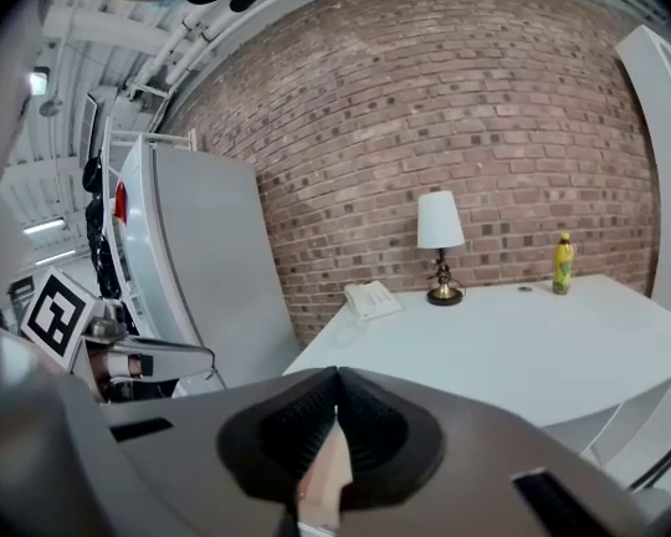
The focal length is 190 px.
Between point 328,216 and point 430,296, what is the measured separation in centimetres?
55.5

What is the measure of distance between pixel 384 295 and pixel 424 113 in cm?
75.0

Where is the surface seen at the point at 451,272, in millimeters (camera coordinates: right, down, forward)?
(485, 17, 694)

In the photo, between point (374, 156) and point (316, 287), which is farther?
point (316, 287)

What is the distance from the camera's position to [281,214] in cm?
93.2

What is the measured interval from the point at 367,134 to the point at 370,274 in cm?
61.1

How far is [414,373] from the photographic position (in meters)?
0.351

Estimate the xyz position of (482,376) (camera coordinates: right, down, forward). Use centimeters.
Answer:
(29.9, 22.0, 28.1)

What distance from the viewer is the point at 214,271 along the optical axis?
0.630 m

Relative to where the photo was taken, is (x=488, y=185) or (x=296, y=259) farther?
(x=296, y=259)

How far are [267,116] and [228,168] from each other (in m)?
0.405

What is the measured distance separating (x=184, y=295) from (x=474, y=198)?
1.095 metres

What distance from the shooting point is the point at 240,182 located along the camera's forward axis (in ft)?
2.523

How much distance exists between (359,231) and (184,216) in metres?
0.683

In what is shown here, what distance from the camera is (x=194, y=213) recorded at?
0.567 metres

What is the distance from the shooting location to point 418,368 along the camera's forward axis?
14.27 inches

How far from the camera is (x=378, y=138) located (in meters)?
0.665

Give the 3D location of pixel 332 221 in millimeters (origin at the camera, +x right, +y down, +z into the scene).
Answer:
(-15, -215, 839)

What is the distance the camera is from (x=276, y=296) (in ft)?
3.074

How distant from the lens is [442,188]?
627 millimetres

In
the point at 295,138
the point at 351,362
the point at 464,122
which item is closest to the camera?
the point at 351,362

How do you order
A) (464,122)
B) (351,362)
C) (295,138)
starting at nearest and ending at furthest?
(351,362) < (464,122) < (295,138)

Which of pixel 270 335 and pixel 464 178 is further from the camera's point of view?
pixel 270 335
